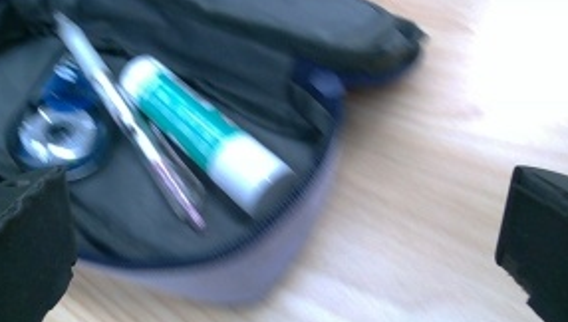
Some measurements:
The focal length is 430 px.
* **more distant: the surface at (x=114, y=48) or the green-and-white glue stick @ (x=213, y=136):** surface at (x=114, y=48)
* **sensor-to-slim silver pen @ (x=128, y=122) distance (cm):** 20.0
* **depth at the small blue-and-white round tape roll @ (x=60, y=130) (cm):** 20.2
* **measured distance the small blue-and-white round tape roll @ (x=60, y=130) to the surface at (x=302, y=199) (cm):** 12.7
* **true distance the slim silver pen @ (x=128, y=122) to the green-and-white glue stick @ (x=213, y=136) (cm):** 4.8
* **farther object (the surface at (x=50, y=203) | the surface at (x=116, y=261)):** surface at (x=116, y=261)
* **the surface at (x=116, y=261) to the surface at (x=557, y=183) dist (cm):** 13.0
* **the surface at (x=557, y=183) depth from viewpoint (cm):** 7.9
